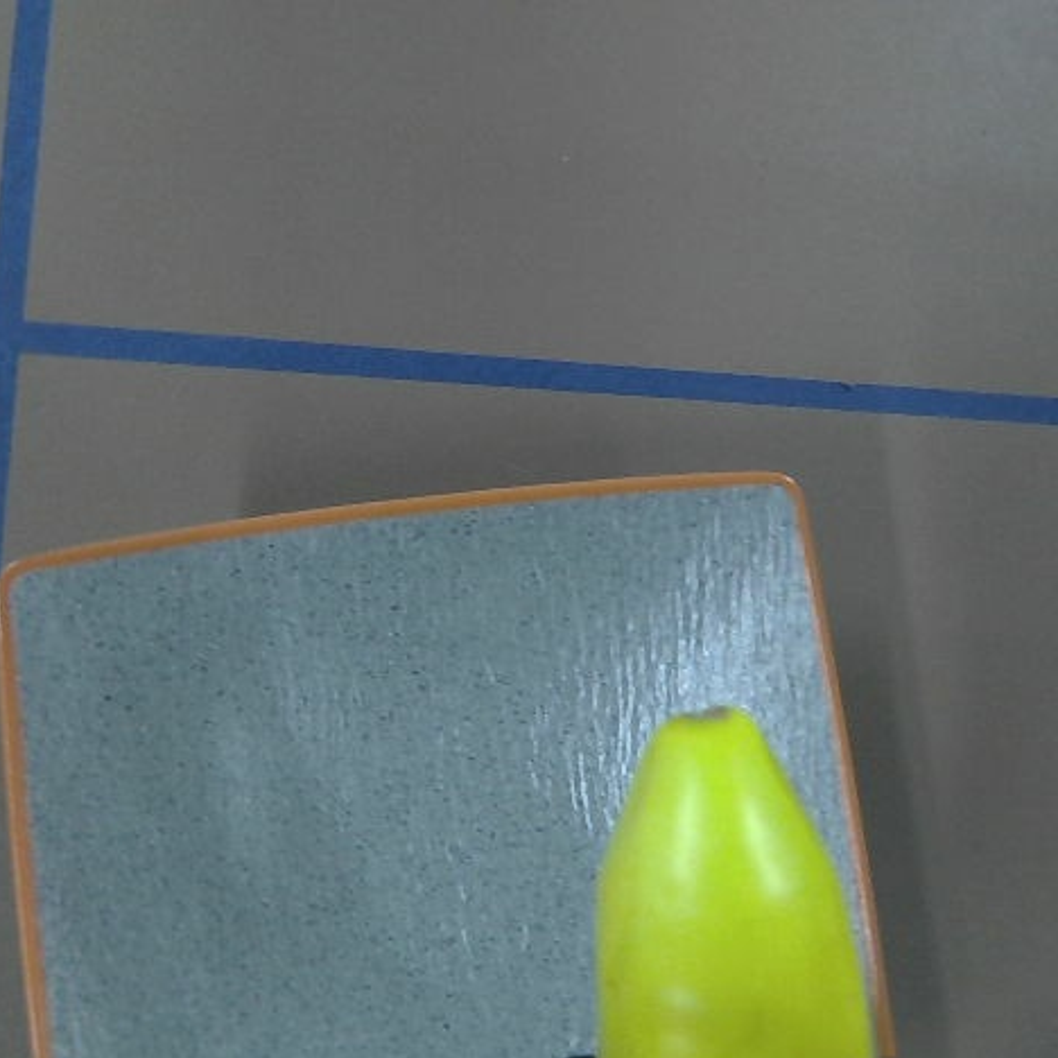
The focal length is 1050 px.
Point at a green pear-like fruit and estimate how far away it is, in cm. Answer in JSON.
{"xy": [733, 982], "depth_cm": 14.0}
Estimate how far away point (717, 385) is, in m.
0.363
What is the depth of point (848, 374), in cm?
37.3
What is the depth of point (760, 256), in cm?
37.0
